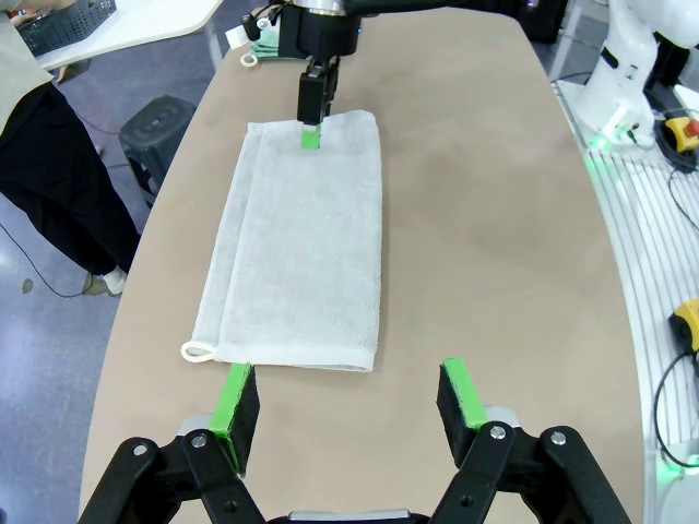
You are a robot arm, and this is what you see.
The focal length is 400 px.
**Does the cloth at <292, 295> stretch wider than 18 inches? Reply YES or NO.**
NO

